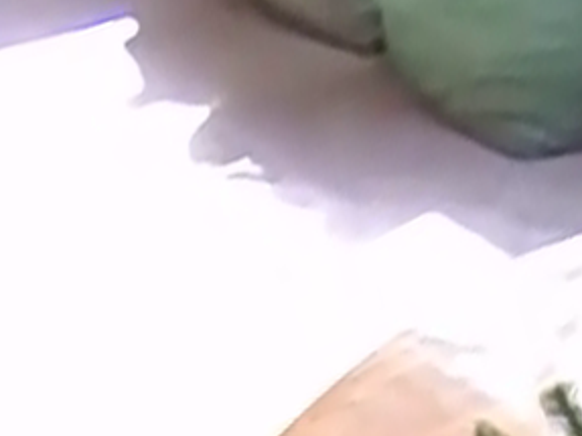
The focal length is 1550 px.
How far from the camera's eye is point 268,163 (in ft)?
8.039

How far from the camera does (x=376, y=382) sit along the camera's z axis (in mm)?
544

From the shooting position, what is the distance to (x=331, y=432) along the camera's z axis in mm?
506

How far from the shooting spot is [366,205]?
2.503 meters

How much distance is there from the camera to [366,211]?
2.497 metres

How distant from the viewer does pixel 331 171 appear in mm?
2444

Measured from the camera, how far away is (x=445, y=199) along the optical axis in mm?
2500

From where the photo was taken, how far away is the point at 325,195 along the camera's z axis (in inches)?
98.04
